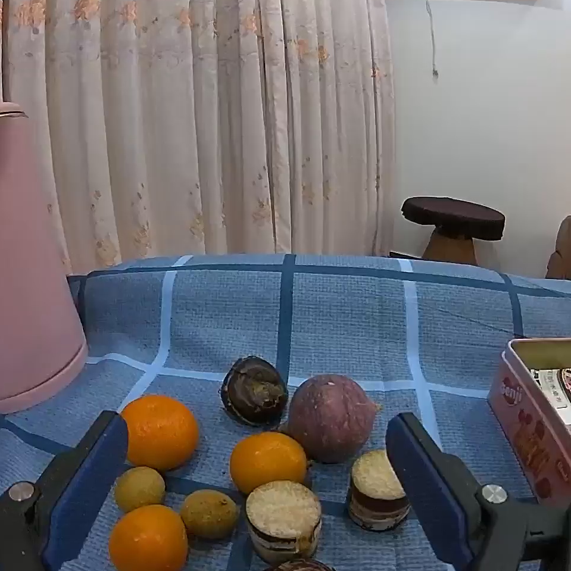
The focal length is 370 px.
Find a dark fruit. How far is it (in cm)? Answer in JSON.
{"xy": [252, 388], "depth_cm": 22.5}
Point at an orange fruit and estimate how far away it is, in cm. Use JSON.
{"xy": [163, 428], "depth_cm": 18.6}
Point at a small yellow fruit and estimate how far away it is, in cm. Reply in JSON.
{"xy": [209, 514], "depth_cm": 15.0}
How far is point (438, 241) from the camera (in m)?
1.847
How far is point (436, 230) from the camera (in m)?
1.861
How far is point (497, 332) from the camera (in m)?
0.262
